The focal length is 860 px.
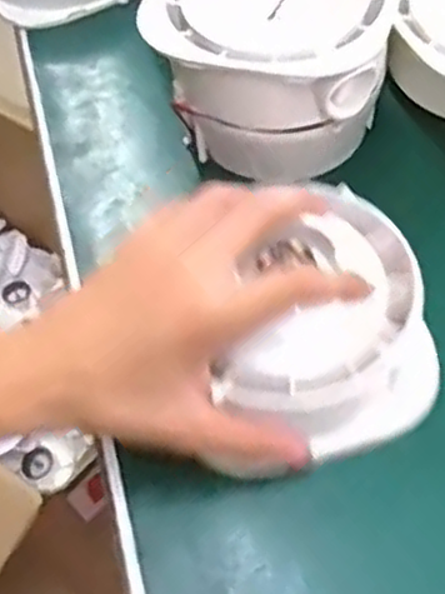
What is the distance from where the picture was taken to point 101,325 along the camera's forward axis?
1.225 ft

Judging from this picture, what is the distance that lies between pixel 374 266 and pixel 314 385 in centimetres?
6.6

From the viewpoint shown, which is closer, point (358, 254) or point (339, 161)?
point (358, 254)

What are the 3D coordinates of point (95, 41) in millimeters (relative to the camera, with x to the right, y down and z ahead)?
(-94, -188, 629)

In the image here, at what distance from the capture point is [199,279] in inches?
14.62

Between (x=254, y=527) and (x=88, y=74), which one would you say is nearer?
(x=254, y=527)

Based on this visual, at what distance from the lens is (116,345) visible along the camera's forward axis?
371mm

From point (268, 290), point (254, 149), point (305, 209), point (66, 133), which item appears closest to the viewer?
point (268, 290)

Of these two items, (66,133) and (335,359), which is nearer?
(335,359)

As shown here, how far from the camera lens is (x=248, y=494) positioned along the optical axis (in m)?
0.43

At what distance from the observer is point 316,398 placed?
392 mm

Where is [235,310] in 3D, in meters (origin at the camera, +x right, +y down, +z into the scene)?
(0.006, 0.006, 0.376)

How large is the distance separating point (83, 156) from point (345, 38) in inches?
7.62

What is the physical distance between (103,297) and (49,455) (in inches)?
29.44

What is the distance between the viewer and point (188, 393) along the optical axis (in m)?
0.39

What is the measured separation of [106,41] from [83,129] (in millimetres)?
92

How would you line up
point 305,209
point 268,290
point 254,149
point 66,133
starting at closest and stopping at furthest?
point 268,290
point 305,209
point 254,149
point 66,133

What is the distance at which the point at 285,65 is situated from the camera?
0.43 meters

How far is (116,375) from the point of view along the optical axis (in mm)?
374

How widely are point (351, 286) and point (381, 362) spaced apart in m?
0.04

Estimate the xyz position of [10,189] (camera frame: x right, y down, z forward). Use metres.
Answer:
(-0.317, -0.162, 1.307)

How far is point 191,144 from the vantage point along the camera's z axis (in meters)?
0.54
